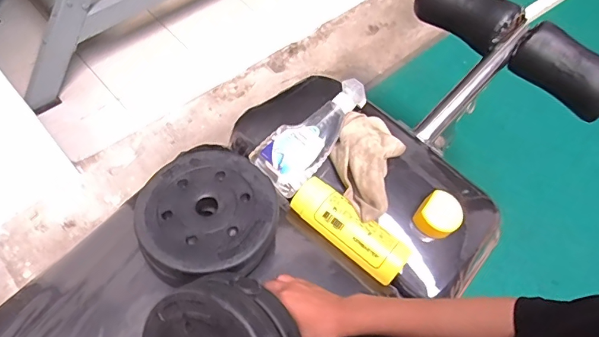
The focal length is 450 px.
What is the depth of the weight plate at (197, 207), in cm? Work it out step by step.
Endpoints: (133, 215), (279, 215)
True size ≈ 19.5 cm
Apparent size = 279 − 133 = 146 px
Distance from the camera = focal length × true size / apparent size = 450 × 19.5 / 146 = 60.1 cm
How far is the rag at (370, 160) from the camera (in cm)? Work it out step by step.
Endpoints: (378, 117), (351, 204)
True size ≈ 14.2 cm
Apparent size = √((378 − 351)² + (204 − 117)²) = 91 px
Distance from the camera = focal length × true size / apparent size = 450 × 14.2 / 91 = 70.2 cm
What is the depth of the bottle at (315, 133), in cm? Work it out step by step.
Endpoints: (268, 177), (362, 84)
True size ≈ 21.5 cm
Apparent size = √((362 − 268)² + (177 − 84)²) = 132 px
Distance from the camera = focal length × true size / apparent size = 450 × 21.5 / 132 = 73.3 cm
